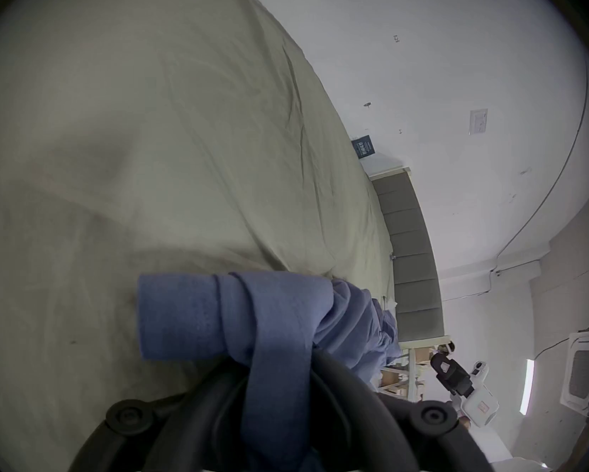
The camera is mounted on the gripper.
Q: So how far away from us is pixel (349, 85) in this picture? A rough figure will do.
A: The depth is 87 cm.
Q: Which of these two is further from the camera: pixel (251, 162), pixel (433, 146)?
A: Pixel (433, 146) is further.
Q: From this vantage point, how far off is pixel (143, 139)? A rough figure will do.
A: I'd say 8 cm.
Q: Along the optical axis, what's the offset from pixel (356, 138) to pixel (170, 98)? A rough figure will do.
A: Depth difference is -110 cm.
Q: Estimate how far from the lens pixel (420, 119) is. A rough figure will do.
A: About 100 cm.
